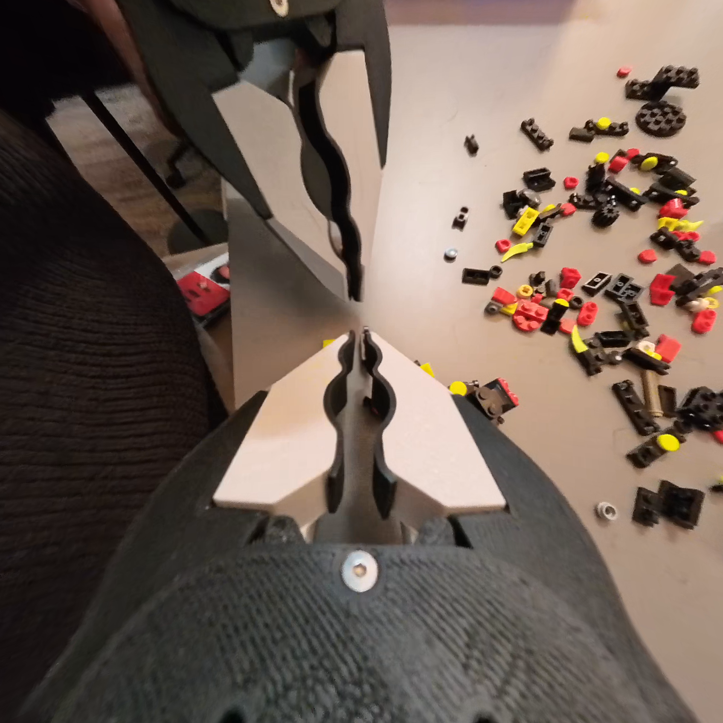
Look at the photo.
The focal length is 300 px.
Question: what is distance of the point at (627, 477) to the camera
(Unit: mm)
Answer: 152 millimeters

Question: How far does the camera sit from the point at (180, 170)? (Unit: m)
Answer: 1.177 meters

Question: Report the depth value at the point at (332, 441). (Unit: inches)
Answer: 3.1 inches

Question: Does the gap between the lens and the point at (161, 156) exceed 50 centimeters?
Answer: yes

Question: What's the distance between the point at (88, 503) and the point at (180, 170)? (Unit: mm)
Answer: 1447 millimeters

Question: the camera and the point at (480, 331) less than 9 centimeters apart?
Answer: no

